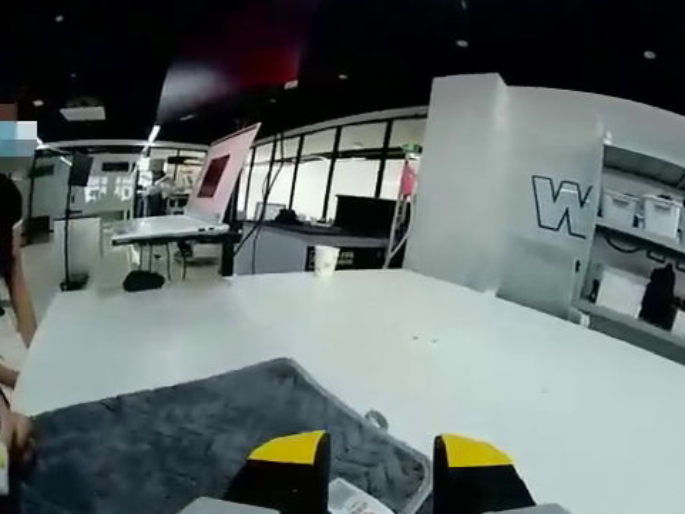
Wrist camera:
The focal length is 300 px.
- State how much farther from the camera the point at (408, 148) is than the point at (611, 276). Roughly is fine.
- About 2.2 metres
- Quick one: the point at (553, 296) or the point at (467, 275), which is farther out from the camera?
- The point at (467, 275)
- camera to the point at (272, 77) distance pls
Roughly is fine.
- About 0.5 metres
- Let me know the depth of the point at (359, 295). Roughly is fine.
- About 0.7 metres
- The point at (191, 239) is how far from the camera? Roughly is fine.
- About 0.6 metres
